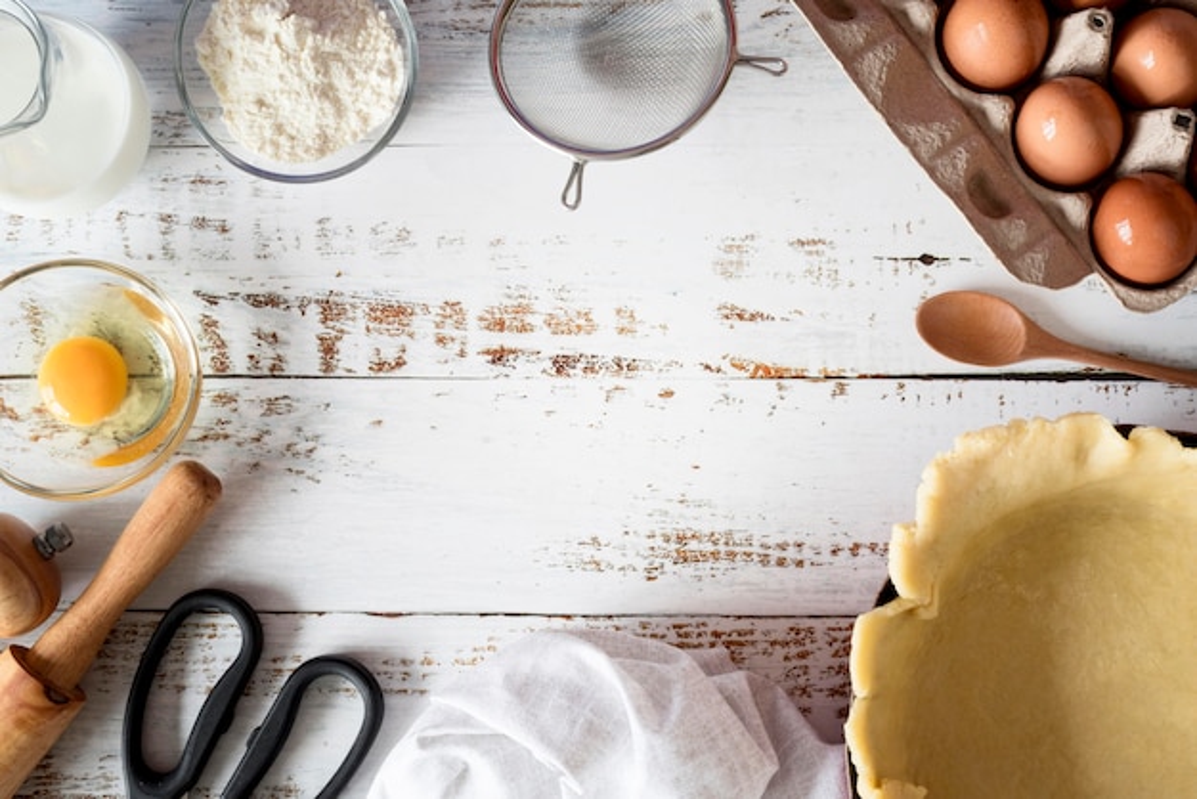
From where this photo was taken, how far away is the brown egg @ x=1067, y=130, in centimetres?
80.4
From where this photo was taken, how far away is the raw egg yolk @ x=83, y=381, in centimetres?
88.3
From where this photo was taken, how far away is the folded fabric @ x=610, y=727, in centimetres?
85.9
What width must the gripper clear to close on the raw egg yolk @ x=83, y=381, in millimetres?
38
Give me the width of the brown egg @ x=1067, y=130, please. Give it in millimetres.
44
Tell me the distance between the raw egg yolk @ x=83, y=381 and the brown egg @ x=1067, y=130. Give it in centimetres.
42.7
